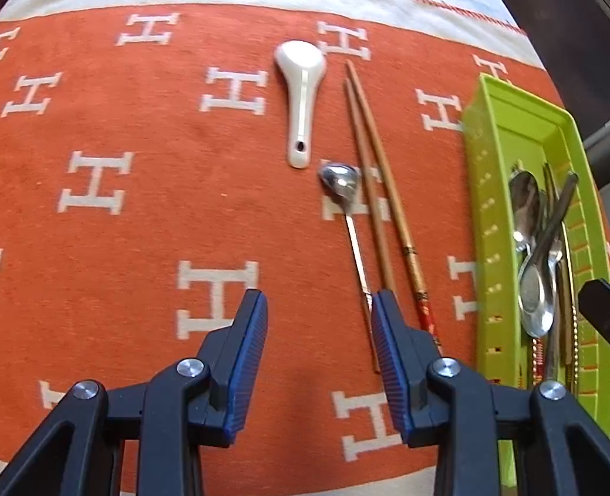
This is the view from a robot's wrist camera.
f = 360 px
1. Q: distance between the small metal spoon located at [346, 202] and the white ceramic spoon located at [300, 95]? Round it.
3 inches.
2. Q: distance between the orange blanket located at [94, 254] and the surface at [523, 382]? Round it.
12 inches.
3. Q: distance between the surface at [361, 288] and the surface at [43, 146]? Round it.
10 inches.
